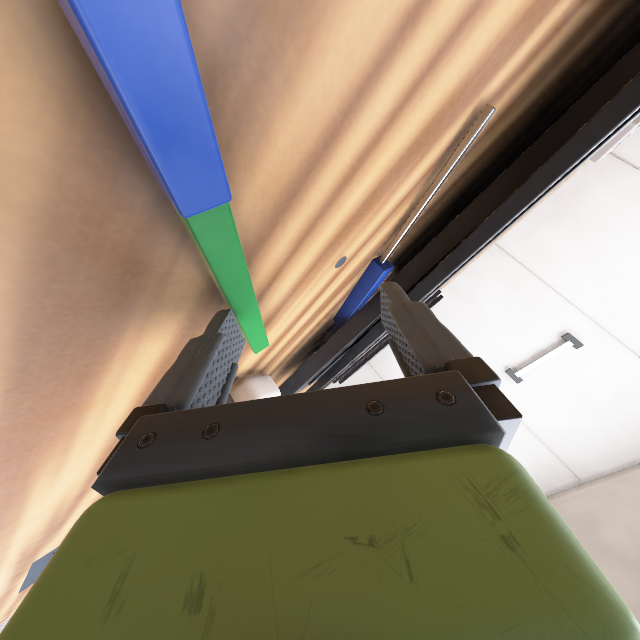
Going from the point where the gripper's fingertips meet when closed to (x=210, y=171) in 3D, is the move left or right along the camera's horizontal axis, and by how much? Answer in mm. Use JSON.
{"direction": "left", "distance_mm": 28}

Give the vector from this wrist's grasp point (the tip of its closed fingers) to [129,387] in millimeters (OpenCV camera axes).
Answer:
(-135, 54, 21)

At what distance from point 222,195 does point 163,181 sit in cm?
1.9

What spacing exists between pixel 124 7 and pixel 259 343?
0.199 m

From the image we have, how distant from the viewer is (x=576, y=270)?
66.94 inches

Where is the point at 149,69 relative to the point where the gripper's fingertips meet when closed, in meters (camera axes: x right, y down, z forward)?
(-0.030, -0.052, -0.101)

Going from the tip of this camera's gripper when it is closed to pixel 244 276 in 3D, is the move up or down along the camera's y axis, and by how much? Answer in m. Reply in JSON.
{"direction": "up", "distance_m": 0.021}

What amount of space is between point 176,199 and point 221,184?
0.016 m

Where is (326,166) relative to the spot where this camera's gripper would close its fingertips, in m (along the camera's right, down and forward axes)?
(0.011, -0.084, -0.020)

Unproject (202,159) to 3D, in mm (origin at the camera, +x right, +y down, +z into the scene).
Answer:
(-36, -50, 72)

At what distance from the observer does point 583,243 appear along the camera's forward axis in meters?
1.672

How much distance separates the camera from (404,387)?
2.48 inches

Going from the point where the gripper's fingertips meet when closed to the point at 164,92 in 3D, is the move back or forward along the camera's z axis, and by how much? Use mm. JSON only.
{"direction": "back", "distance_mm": 97}

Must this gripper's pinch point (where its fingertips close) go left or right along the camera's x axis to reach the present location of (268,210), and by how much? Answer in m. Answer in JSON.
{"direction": "left", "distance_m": 0.021}

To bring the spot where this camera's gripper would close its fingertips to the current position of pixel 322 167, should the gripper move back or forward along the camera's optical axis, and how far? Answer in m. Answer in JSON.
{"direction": "back", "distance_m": 0.022}

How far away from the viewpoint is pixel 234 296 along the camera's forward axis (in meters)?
0.140

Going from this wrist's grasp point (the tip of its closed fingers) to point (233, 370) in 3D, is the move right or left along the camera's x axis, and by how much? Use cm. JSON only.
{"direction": "left", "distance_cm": 4.2}

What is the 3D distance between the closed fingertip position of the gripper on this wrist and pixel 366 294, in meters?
0.192

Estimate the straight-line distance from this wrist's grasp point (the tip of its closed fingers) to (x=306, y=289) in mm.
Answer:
94

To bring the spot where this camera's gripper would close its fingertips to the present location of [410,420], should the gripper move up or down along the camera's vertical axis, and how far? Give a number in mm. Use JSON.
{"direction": "down", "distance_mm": 27}
